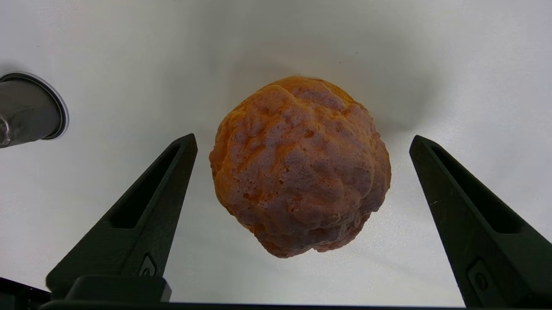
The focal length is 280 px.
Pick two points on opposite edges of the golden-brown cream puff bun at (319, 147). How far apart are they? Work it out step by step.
Actual size ≈ 6.3 cm
Opposite edges: (241, 225), (363, 105)
Apparent size = sqrt((363 - 241)^2 + (225 - 105)^2) = 171 px
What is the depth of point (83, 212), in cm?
17.7
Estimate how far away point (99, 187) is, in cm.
16.7
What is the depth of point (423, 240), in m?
0.166
